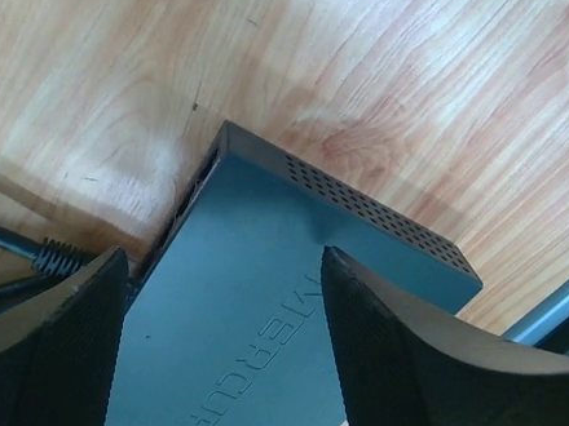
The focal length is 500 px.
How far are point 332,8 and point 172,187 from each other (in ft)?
0.25

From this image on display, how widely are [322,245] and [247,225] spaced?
2.5 centimetres

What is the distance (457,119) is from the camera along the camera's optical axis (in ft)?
0.56

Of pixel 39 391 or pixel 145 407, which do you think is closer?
pixel 39 391

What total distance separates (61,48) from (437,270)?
5.44 inches

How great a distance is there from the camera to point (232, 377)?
0.18 metres

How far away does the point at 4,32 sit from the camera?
13.8 cm

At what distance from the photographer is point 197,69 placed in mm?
151

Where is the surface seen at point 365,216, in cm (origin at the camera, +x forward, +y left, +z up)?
(16.1, -2.5, -0.1)

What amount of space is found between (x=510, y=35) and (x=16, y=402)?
0.16 m

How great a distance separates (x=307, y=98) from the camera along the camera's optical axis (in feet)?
0.52

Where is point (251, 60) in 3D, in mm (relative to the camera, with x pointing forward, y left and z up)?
(151, 10, 47)

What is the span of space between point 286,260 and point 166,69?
0.07m

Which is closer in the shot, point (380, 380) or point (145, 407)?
point (380, 380)

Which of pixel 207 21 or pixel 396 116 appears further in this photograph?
pixel 396 116

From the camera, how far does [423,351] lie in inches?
3.19

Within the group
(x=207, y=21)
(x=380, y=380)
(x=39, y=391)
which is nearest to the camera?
(x=39, y=391)

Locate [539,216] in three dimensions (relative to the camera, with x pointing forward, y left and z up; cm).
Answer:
(19.3, -9.3, -0.1)

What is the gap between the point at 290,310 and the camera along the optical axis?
169 millimetres

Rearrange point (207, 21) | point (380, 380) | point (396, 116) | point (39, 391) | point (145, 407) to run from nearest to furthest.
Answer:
point (39, 391)
point (380, 380)
point (207, 21)
point (396, 116)
point (145, 407)

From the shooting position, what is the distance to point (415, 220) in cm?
18.7

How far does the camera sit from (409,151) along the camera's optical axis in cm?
17.3

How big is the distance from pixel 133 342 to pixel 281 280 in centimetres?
5.7
